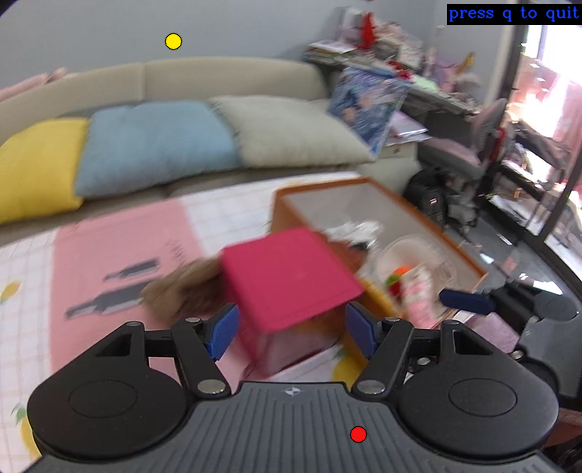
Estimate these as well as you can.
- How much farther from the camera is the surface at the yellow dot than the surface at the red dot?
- about 0.949 m
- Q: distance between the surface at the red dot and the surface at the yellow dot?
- about 1.559 m
